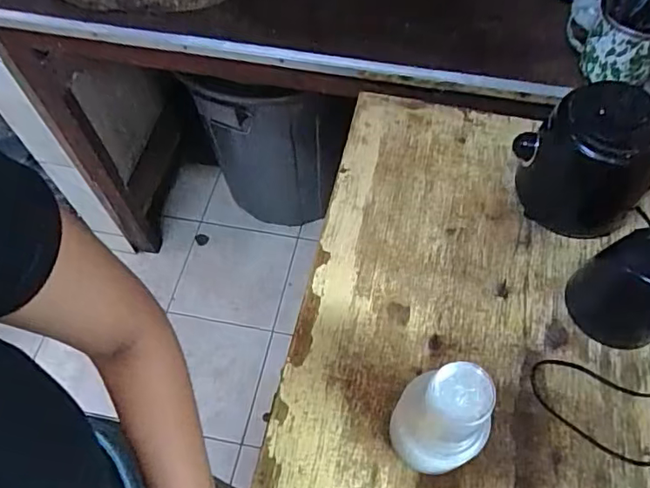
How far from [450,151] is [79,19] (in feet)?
1.984

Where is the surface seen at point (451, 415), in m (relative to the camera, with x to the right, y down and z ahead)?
(0.107, 0.144, 0.456)

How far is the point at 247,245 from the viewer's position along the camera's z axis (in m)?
1.569

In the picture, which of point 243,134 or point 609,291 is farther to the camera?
point 243,134

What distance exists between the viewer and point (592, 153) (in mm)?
620

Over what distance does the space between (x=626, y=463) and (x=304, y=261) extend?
104.9cm

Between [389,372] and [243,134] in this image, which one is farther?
[243,134]

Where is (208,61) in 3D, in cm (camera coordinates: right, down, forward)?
(-18.7, -29.3, 90.1)

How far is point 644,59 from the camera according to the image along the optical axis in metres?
0.747

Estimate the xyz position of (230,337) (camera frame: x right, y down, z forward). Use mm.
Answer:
(-246, 245, 1434)

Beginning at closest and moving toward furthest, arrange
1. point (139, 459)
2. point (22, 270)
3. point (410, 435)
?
point (22, 270), point (139, 459), point (410, 435)

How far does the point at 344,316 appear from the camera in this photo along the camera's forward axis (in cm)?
67.5

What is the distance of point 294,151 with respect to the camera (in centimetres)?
128.0

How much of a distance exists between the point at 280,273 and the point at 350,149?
76.7 centimetres

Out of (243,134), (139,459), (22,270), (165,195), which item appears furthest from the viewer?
(165,195)

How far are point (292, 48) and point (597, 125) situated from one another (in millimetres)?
457

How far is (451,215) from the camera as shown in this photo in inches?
29.43

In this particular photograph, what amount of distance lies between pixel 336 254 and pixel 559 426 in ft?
1.096

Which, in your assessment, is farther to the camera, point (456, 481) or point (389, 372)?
point (389, 372)

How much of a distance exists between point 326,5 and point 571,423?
0.770 m

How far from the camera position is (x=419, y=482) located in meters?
0.579

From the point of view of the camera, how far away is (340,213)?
2.449 ft

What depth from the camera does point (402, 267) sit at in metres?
0.707
